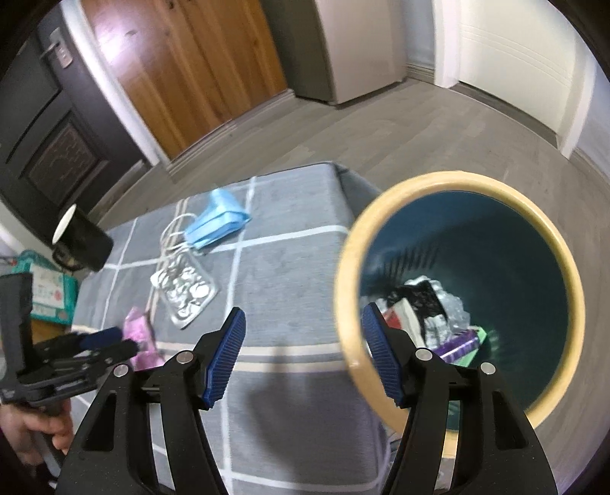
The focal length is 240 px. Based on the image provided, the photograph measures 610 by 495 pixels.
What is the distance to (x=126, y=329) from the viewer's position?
0.201 metres

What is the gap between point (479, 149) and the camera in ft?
1.865

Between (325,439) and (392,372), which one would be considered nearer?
(392,372)

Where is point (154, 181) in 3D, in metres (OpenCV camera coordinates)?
(-0.684, -0.318, 0.870)

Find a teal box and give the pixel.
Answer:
(46, 289)

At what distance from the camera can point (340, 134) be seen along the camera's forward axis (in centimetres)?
71.4

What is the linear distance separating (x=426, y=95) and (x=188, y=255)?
1.159 metres

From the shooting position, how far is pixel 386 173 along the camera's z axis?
1.911 feet

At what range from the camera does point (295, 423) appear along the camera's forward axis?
151 mm

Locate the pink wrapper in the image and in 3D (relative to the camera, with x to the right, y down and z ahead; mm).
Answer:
(139, 331), at (-187, 90, 206)

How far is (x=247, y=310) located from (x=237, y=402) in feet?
0.290

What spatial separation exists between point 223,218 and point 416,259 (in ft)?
0.849

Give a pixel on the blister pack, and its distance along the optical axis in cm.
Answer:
(187, 289), 23.3 cm

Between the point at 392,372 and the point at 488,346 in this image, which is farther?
the point at 488,346

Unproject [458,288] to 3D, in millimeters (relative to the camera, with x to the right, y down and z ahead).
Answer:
(251, 60, 322)

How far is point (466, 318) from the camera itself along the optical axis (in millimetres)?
306

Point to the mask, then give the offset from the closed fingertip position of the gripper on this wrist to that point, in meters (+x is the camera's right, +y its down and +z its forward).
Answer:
(217, 225), offset (-0.097, -0.066, 0.115)

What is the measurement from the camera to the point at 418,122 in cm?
69.0

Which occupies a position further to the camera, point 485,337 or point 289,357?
point 485,337

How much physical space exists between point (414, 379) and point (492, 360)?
12.10 inches

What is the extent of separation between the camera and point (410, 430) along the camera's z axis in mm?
43
